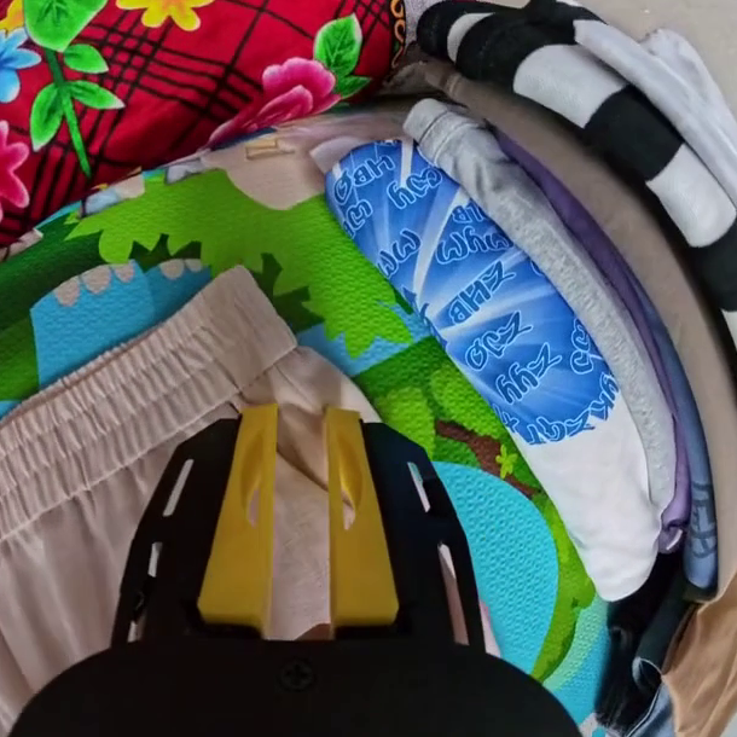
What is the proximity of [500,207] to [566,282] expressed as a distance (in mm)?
76

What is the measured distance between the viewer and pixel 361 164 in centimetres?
27.7

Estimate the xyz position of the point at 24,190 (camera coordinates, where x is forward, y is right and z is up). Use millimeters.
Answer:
(181, -293, 180)

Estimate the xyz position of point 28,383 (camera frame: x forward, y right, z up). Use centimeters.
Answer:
(18.5, -27.3, -0.3)

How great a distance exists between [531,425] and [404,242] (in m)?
0.18

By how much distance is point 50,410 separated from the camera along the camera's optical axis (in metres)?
0.18

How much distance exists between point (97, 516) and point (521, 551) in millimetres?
366

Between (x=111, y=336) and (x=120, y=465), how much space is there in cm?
11.1

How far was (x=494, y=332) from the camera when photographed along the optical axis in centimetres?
26.8

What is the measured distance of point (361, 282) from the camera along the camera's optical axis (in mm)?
330

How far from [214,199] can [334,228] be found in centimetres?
13.0

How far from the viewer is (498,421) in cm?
32.3

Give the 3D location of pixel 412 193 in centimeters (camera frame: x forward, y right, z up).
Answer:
(27.3, 4.2, 14.7)

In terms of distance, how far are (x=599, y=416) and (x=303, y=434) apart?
231mm

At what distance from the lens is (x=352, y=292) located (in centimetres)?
32.1

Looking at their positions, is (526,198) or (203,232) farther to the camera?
(203,232)

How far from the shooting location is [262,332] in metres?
0.26

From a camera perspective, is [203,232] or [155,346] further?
[203,232]

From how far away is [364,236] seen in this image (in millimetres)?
295

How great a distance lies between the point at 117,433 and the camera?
0.20 meters
